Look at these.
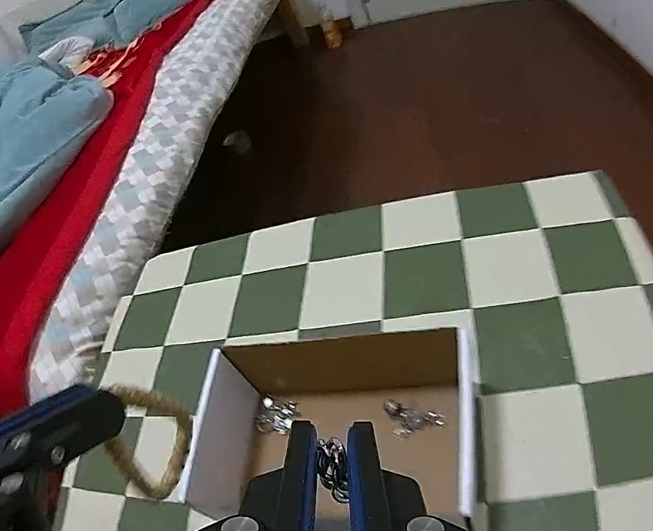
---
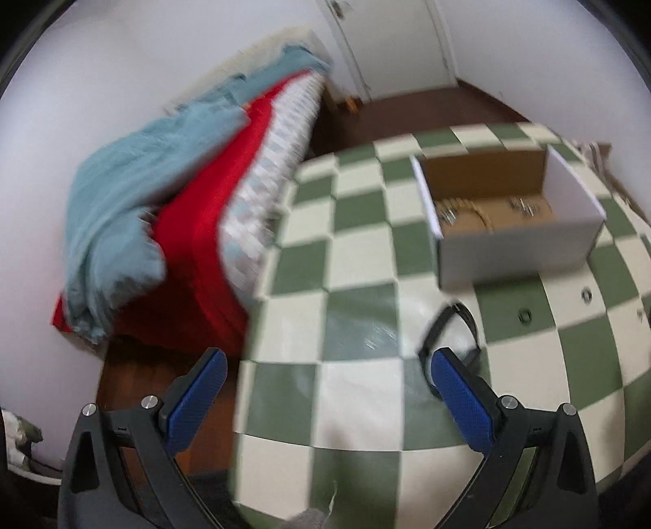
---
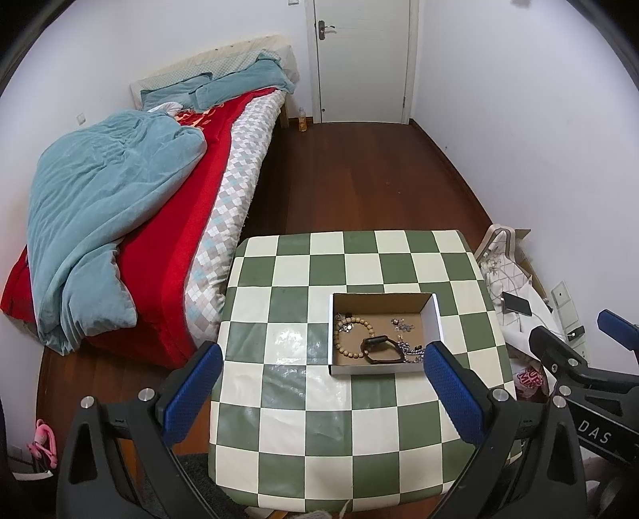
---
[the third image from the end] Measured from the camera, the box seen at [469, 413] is 23 cm away.
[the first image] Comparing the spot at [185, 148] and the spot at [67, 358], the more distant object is the spot at [185, 148].
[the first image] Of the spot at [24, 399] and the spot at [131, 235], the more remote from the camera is the spot at [131, 235].
